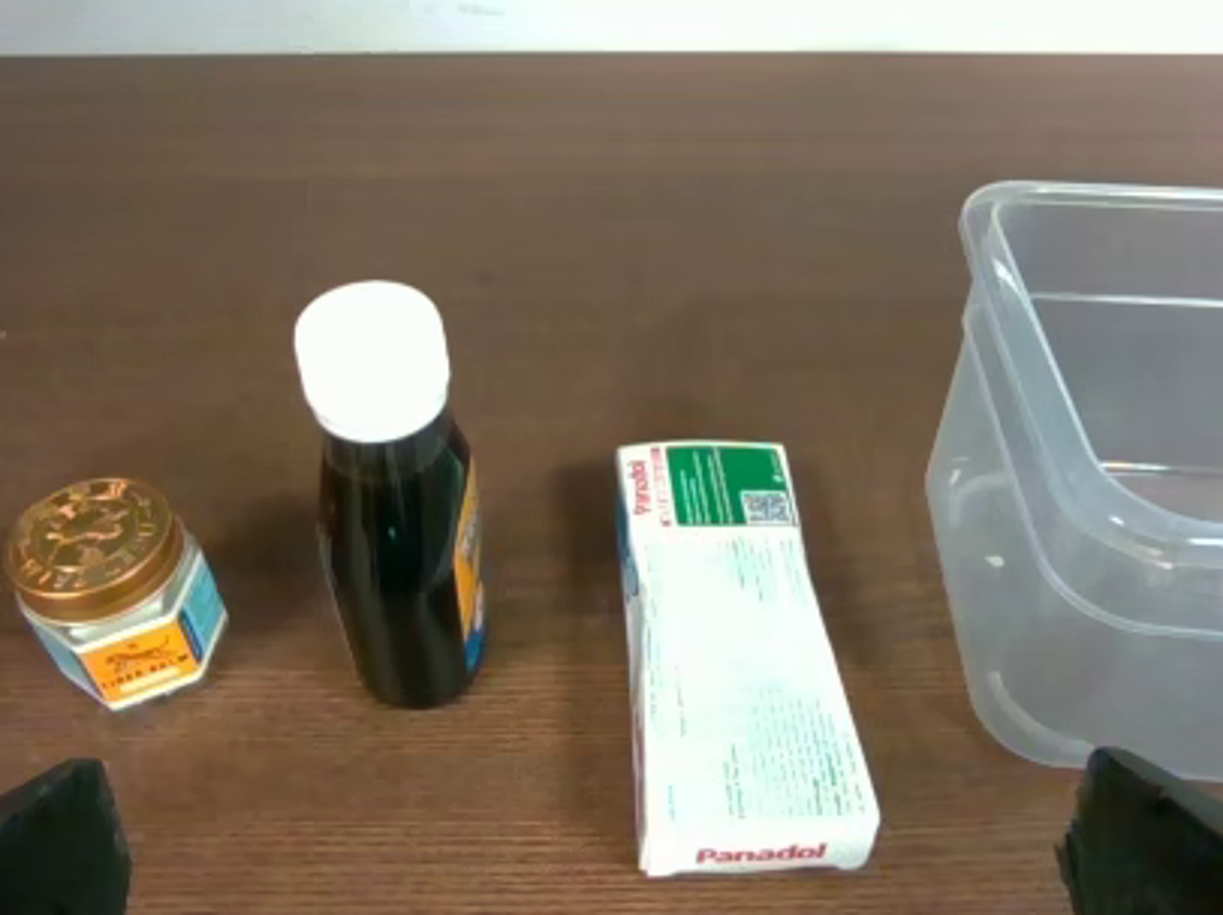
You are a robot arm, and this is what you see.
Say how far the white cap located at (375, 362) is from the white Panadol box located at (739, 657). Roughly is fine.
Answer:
11 centimeters
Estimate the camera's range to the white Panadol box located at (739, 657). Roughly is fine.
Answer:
24 centimeters
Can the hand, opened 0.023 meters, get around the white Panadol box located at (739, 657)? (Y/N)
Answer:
N
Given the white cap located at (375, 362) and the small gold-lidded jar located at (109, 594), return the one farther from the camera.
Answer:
The small gold-lidded jar
